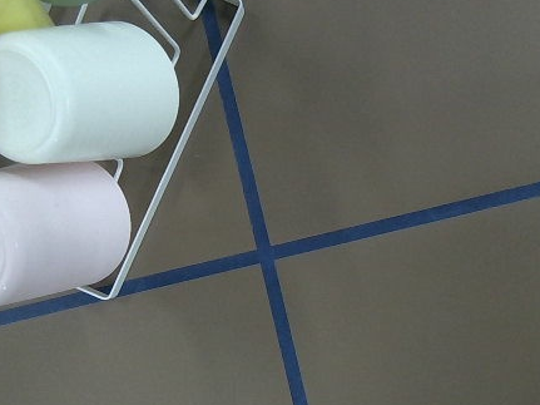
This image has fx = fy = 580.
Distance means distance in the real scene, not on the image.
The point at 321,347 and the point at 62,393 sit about 19 centimeters from each other.
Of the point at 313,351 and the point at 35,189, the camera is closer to the point at 35,189.
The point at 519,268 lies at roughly 40 centimeters from the camera.
